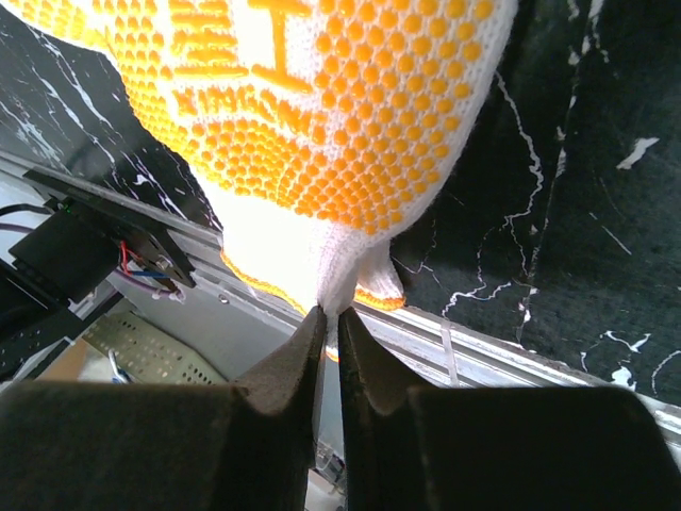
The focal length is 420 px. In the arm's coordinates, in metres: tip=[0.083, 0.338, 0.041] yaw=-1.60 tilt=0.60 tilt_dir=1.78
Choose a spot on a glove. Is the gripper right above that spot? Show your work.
Glove: pixel (317, 116)
Where the gripper would land: (358, 283)
Offset right in the image ≈ -0.008 m
Offset up in the image ≈ 0.077 m
Image right, in the arm's axes = (cos(yaw), sin(yaw)) = (cos(-1.60), sin(-1.60)) = (-0.029, -1.000)
Image up, in the arm's axes = (-sin(yaw), cos(yaw)) = (1.000, -0.029)
Move = offset right × image right + offset up × image up = -0.008 × (-0.029, -1.000) + 0.077 × (1.000, -0.029) = (0.077, 0.006) m
Goal = tip + move = (0.083, 0.338) + (0.077, 0.006) = (0.160, 0.344) m
Length of the move = √(0.077² + 0.006²) = 0.077 m
Lined up (within 0.02 m)? 0.077 ≥ 0.02, so no
